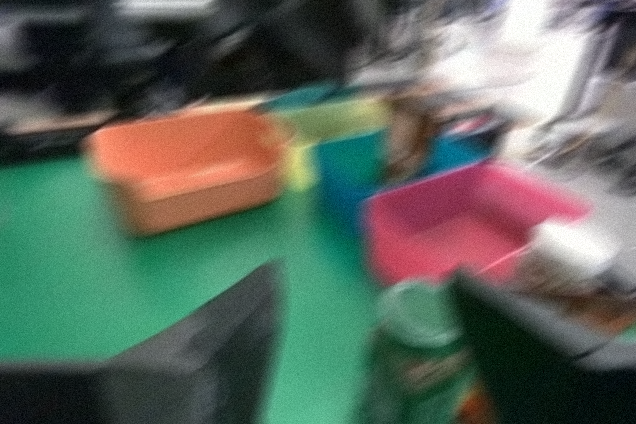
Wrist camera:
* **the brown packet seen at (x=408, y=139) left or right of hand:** right
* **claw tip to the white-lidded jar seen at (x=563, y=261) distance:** 18.7 cm
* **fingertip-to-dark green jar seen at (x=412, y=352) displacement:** 2.8 cm right / 7.4 cm down / 5.6 cm forward
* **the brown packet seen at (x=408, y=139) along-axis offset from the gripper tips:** 34.7 cm
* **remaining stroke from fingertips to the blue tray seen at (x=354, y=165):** 39.0 cm
